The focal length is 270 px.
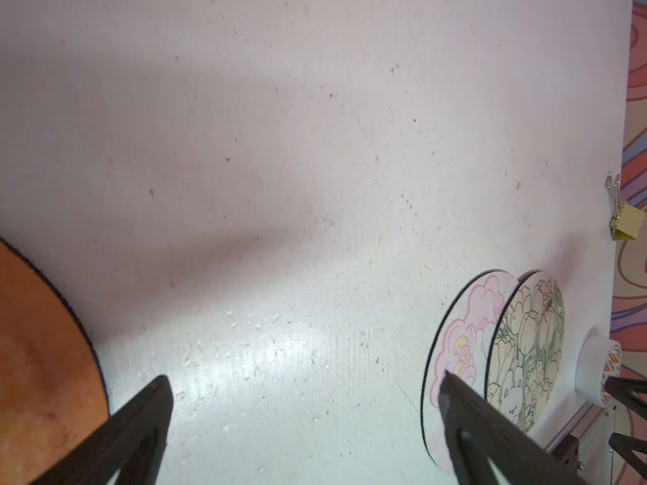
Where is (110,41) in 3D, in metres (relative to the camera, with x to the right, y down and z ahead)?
(-0.082, -0.072, 0.096)

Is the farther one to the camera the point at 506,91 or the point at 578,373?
the point at 578,373

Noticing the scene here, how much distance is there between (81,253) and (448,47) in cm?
25.3

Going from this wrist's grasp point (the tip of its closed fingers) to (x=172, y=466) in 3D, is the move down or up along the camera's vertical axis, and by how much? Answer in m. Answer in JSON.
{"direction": "down", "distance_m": 0.049}

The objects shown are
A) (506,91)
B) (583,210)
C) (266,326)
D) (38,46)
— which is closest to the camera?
(38,46)

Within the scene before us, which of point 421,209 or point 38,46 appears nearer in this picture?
point 38,46

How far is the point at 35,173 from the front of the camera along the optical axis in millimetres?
88

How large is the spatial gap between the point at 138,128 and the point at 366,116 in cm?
12.4

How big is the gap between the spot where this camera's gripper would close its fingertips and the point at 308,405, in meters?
0.079

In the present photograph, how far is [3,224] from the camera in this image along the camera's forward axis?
84 millimetres

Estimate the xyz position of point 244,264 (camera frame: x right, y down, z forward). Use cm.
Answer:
(-4.0, 1.0, 13.4)

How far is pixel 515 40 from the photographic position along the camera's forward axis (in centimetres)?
25.3

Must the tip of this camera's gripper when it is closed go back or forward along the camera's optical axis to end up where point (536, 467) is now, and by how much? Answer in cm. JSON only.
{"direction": "back", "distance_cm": 3.2}

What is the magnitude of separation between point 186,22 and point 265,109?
0.148 feet

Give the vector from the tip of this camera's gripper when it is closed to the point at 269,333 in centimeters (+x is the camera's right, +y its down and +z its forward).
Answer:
(-2.1, -0.4, 4.9)

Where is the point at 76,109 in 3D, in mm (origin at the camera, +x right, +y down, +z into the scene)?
(-92, -46, 92)

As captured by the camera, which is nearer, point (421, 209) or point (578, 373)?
point (421, 209)

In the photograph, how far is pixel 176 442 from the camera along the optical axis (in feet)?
0.403

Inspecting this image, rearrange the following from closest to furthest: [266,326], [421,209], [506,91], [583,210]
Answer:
[266,326]
[421,209]
[506,91]
[583,210]

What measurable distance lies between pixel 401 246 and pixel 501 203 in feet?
0.441

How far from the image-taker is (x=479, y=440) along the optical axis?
0.078m

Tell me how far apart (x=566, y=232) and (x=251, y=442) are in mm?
407

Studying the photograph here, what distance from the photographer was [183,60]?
0.362 feet

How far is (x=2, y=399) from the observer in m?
0.085

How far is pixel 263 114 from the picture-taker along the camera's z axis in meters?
0.132

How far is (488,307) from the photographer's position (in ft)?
0.875

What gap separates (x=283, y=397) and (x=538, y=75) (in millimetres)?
355
